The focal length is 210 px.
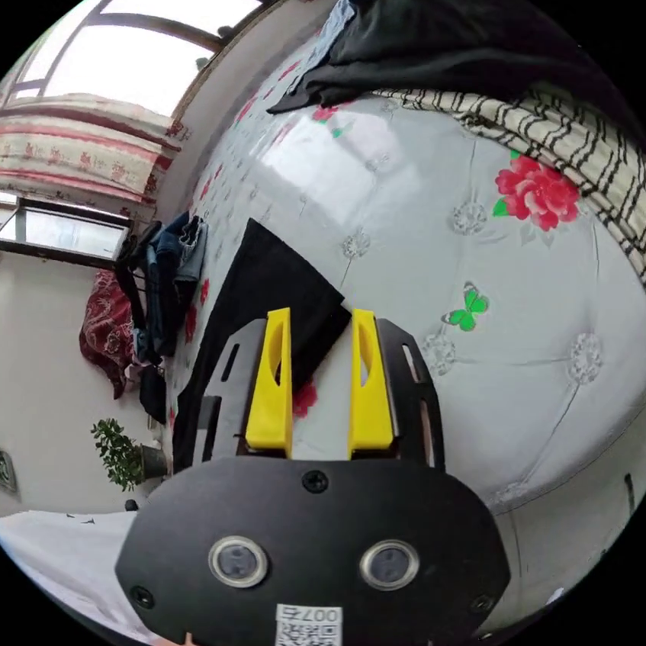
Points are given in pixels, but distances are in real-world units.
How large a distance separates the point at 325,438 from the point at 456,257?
222 millimetres

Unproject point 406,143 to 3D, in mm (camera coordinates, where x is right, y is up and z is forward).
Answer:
(104, 210, 191)

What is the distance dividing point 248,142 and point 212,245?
42.3cm

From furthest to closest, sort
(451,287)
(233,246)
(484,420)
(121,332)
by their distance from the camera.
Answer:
(121,332)
(233,246)
(451,287)
(484,420)

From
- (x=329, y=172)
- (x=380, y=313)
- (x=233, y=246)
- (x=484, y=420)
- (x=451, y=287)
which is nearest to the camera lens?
(x=484, y=420)

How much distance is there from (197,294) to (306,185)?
0.530 metres

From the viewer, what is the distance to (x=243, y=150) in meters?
0.588

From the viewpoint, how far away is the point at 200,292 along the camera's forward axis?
610 millimetres

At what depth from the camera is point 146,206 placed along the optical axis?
1.189m

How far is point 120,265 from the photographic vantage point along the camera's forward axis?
0.462m

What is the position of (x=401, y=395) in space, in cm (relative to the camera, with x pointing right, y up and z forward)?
(2.9, -2.6, 7.3)

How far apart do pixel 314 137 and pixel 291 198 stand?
0.468ft

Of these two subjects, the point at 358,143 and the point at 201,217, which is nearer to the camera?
the point at 358,143

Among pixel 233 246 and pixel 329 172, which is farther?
pixel 233 246

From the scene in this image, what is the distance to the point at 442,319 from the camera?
0.161 m

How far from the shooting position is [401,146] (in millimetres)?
196

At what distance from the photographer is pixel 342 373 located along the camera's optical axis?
0.716ft

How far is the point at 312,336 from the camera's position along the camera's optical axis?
0.243 metres

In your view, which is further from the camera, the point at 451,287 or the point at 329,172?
the point at 329,172

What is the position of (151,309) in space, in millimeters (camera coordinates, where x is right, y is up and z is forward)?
(-593, 44, 597)

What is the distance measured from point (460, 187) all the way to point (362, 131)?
18.7 cm

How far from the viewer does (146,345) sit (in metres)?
0.762
